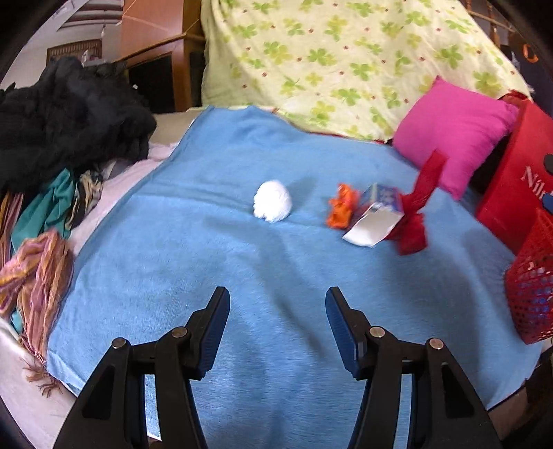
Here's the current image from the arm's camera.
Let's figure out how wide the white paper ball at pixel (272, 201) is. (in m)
About 0.053 m, judging by the image.
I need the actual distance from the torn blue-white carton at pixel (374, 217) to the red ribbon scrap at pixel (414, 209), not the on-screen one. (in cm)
It comes to 6.6 cm.
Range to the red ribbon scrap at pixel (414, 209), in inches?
That's 9.0 in.
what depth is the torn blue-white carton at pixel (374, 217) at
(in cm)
22.3 cm.
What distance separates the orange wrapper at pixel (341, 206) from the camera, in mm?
It's about 266 mm away.
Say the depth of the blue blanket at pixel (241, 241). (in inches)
10.1 in, roughly.
